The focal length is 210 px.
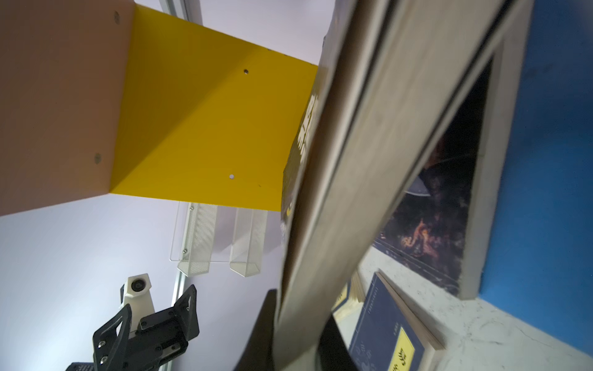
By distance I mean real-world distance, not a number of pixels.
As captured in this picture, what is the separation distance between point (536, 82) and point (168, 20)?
320 millimetres

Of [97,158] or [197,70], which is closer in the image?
[97,158]

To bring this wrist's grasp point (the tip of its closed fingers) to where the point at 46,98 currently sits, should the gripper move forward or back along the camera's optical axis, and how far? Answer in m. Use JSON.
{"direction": "forward", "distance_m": 0.044}

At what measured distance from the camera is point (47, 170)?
147mm

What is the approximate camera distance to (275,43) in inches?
14.95

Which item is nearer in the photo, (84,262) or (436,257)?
(436,257)

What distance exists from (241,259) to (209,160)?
1.970 feet

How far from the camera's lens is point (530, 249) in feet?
0.301

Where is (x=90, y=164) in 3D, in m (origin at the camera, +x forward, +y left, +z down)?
(0.193, 0.187, -0.013)

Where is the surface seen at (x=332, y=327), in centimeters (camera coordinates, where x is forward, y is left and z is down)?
(6.9, -1.3, 4.6)

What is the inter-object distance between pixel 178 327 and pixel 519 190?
0.452 m

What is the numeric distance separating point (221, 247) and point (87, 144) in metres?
0.667

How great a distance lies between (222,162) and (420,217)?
219mm

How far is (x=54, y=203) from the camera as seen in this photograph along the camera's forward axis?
158mm

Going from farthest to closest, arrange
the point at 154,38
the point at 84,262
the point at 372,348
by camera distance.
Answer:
1. the point at 84,262
2. the point at 372,348
3. the point at 154,38

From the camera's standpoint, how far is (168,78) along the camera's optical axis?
0.241 meters

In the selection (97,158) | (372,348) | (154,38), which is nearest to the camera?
(97,158)

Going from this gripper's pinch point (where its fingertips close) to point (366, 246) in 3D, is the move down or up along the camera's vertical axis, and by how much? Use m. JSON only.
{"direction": "up", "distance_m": 0.032}

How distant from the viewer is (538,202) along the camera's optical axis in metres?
0.091

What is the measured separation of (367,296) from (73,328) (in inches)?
35.50

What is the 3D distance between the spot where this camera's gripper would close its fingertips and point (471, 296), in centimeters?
9.1

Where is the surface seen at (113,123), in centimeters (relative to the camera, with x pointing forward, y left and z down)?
(21.9, 18.9, -5.5)

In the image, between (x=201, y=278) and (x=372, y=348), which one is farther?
(x=201, y=278)

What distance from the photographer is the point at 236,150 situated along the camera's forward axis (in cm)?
26.7

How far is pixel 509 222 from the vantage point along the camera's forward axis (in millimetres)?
99

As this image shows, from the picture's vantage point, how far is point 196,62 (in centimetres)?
24.9

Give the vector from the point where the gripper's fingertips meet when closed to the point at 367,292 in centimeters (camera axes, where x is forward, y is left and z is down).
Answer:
(28.7, -13.9, 14.3)
